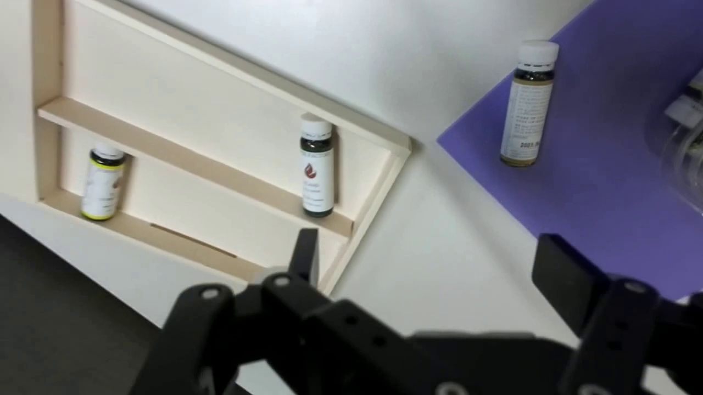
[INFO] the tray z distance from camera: 11.7 inches.
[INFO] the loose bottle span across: 1.0 inches.
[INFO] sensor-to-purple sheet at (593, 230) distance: 12.5 inches.
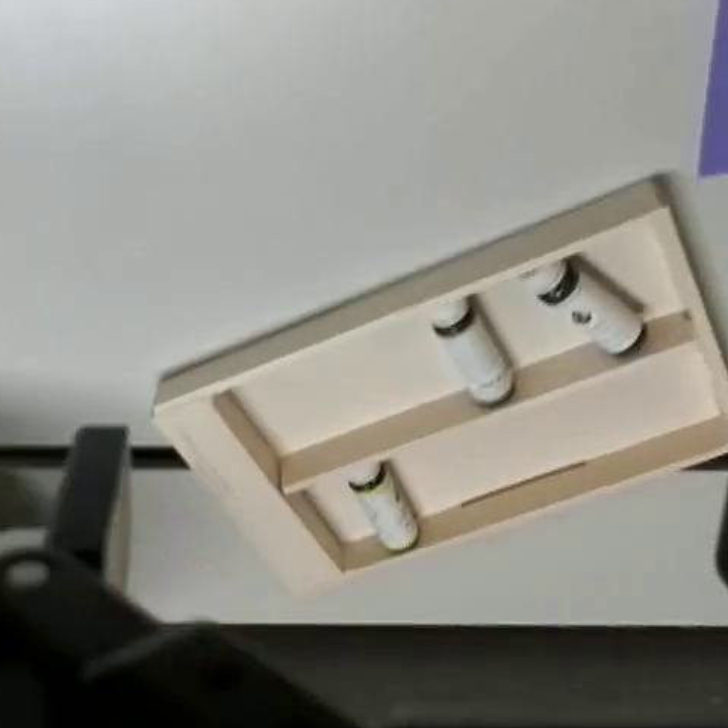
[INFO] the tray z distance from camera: 24.9 inches.
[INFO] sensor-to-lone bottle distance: 26.0 inches.
